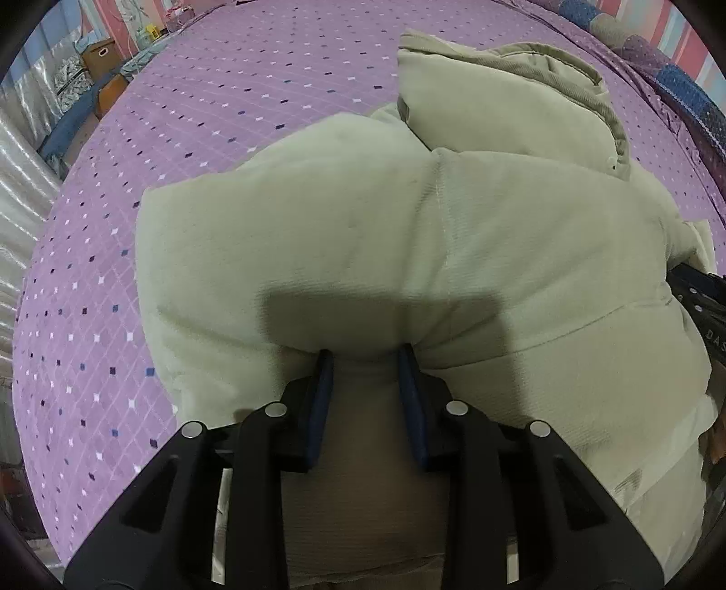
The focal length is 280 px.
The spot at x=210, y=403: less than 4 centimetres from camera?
No.
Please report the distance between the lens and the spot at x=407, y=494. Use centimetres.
7.9 centimetres.
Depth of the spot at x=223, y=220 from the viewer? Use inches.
4.0 inches.
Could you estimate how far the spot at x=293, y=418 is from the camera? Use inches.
2.9 inches.
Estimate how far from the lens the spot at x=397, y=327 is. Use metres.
0.108 metres.
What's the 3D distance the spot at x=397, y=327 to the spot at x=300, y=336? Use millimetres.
38 millimetres.
